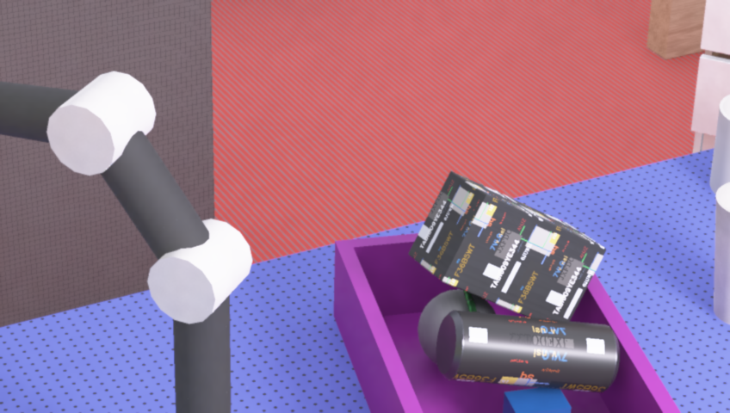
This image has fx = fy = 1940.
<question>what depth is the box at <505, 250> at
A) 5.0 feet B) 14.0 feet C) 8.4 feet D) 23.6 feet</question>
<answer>A)</answer>
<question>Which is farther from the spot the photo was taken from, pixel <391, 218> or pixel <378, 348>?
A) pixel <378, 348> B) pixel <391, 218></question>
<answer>B)</answer>
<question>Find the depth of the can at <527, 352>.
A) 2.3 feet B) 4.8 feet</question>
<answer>B)</answer>
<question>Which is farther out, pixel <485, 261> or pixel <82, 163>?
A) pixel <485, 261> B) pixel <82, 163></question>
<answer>A)</answer>
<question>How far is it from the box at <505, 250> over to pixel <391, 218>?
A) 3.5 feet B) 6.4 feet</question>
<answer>B)</answer>
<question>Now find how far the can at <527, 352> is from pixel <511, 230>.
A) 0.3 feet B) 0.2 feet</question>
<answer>A)</answer>
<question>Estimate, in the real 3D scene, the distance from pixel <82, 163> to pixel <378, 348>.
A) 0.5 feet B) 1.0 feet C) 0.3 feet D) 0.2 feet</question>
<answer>B)</answer>
